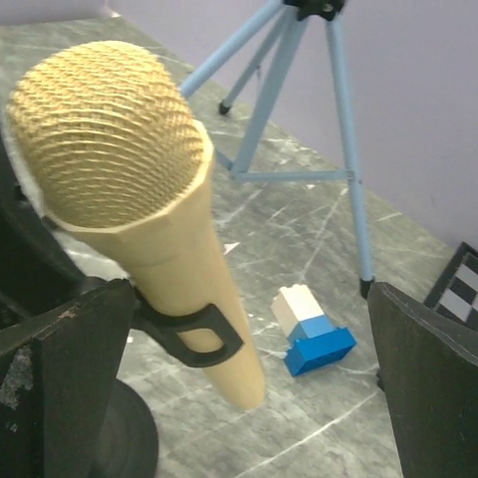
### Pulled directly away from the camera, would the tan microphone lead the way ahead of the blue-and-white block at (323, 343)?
no

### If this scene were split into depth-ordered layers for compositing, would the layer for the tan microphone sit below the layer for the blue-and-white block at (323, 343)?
no

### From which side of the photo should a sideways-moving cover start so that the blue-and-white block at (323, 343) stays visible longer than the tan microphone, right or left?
left

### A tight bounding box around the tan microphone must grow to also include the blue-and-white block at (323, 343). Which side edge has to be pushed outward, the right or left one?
right

